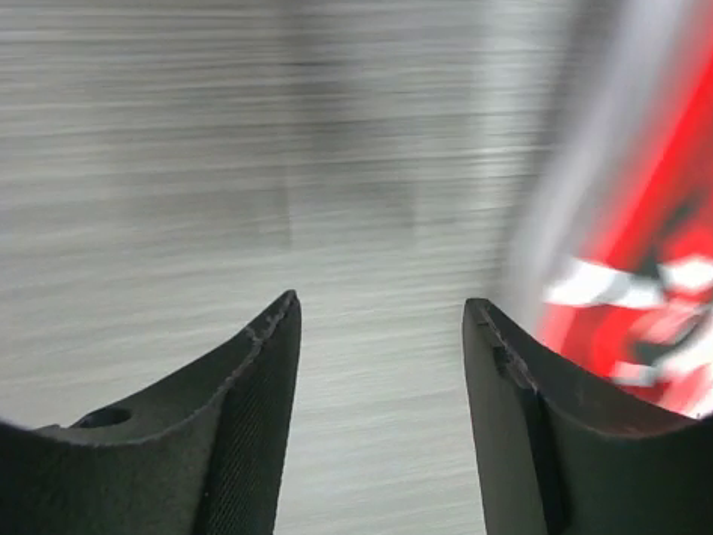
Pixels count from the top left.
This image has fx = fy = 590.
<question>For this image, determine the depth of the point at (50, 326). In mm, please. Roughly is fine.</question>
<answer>173</answer>
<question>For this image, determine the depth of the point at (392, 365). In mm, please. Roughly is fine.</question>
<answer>200</answer>
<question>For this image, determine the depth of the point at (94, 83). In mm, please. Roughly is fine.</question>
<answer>133</answer>
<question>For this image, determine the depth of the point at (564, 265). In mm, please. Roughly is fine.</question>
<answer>181</answer>
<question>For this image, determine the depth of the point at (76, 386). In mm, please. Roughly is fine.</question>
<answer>188</answer>
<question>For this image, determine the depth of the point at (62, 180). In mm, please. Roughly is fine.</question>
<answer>146</answer>
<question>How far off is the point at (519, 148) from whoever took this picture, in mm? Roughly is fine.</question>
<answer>155</answer>
